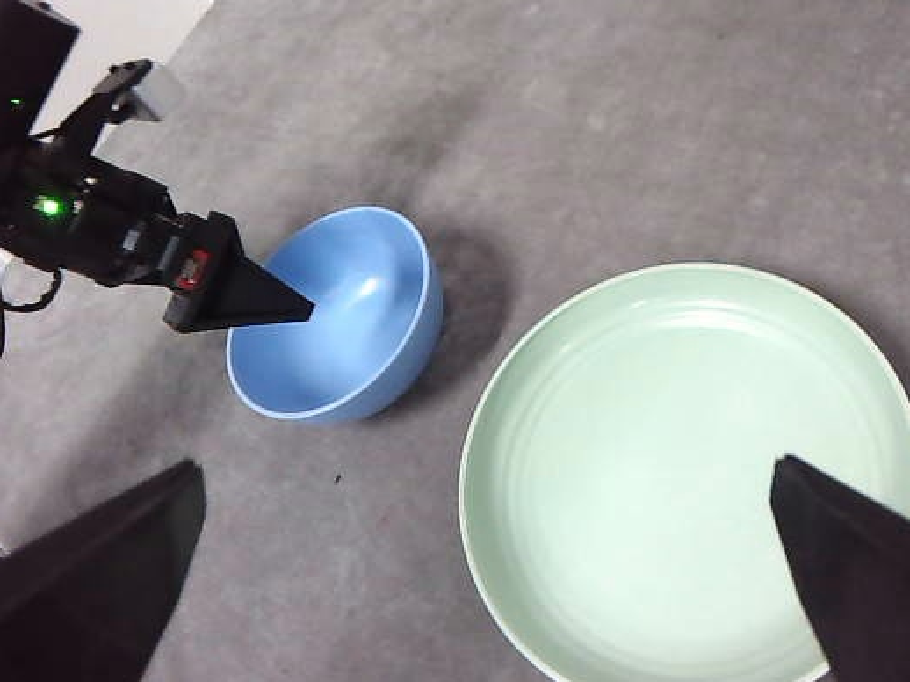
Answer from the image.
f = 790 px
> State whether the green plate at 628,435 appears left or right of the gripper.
right
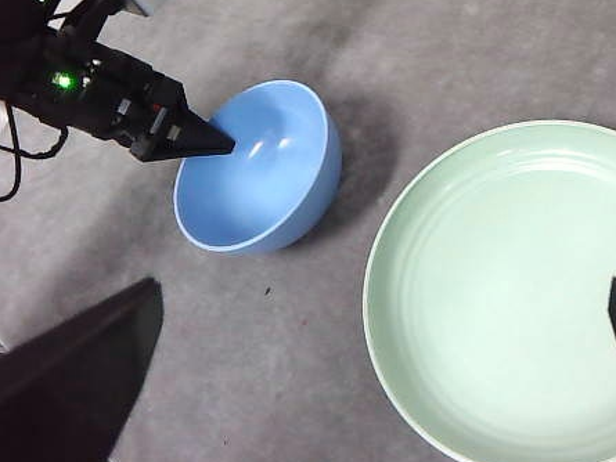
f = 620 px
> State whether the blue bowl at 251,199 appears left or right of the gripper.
left
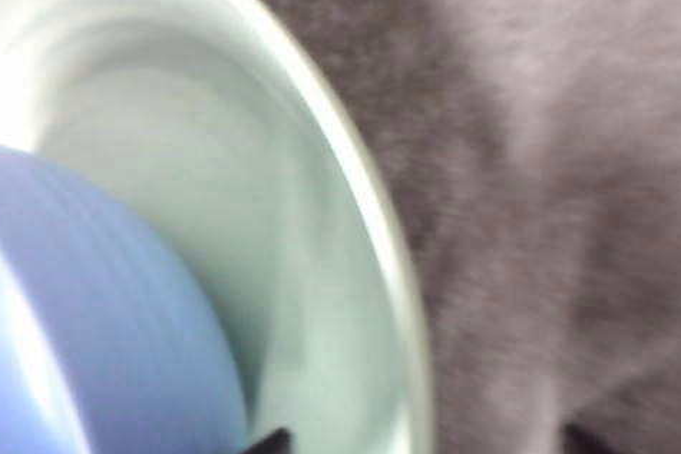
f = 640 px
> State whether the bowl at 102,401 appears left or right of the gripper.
left
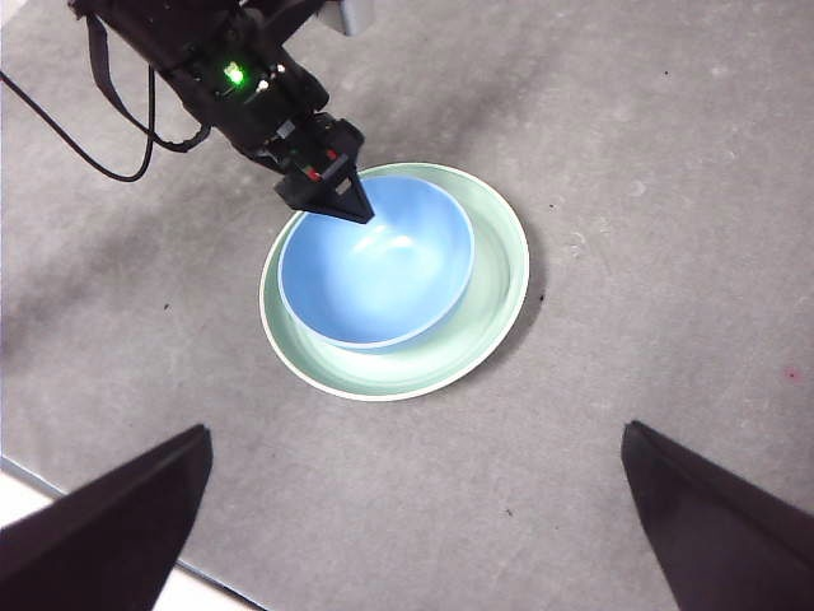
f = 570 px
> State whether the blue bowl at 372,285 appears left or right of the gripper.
left
